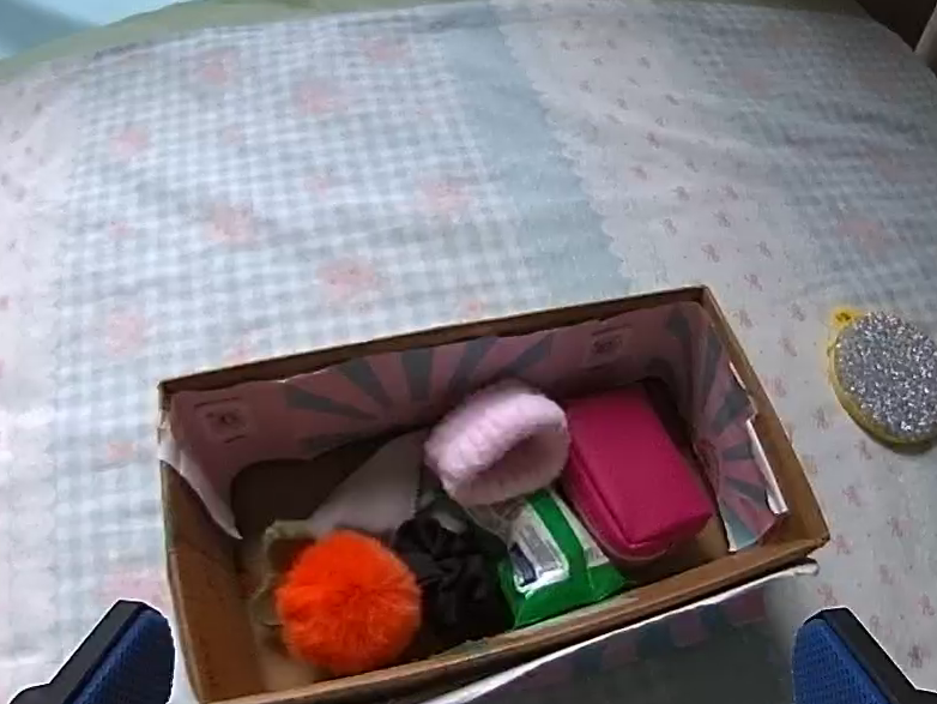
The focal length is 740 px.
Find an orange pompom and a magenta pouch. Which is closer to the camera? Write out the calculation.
Orange pompom: at (349, 600), depth ≈ 34.3 cm
Magenta pouch: at (630, 476), depth ≈ 40.9 cm
Compare the depths: 34.3 < 40.9
Closer: orange pompom
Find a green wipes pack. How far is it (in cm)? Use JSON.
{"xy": [552, 561], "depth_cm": 39.4}
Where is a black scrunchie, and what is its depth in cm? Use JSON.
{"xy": [452, 577], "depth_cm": 37.9}
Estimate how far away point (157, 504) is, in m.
0.428
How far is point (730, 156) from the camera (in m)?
0.602
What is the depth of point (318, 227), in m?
0.536
